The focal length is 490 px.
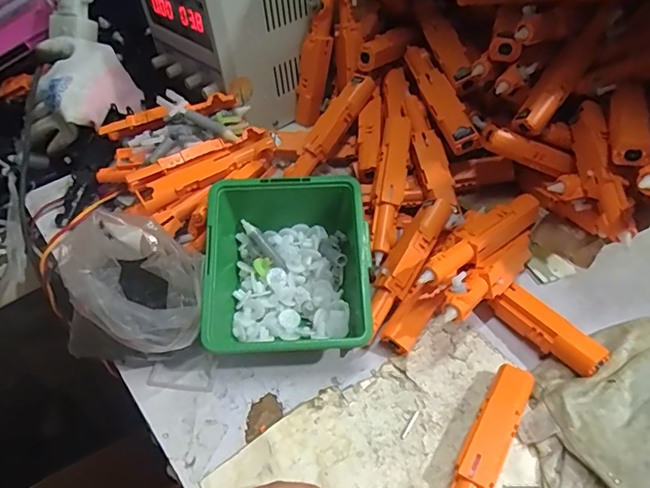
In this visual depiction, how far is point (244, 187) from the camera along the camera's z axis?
359 millimetres

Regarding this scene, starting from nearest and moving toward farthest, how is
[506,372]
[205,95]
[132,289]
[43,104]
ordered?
[506,372] → [132,289] → [205,95] → [43,104]

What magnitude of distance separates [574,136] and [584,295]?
4.71 inches

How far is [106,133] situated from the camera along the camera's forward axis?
1.395 ft

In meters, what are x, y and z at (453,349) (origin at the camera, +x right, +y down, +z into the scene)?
(0.091, 0.075, 0.348)

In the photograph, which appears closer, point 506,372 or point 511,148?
point 506,372

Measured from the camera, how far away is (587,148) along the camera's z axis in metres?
0.35

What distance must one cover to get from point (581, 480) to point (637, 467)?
0.102ft

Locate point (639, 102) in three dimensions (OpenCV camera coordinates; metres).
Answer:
(0.217, -0.097, 0.340)

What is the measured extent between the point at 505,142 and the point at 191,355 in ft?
0.91

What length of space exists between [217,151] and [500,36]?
23.2 centimetres

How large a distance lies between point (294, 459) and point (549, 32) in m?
0.35

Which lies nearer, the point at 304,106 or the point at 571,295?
the point at 571,295

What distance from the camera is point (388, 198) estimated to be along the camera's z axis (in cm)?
37.9

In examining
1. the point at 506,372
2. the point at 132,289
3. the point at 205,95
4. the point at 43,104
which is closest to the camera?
the point at 506,372

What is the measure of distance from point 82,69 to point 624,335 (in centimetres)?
49.3

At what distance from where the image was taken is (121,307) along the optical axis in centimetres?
31.6

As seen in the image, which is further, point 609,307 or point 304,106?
point 304,106

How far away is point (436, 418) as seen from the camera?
1.044ft

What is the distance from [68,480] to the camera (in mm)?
670

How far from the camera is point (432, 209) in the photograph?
1.200 ft

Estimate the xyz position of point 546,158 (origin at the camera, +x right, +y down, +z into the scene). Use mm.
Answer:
(168, -65, 374)

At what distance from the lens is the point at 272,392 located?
0.33 m
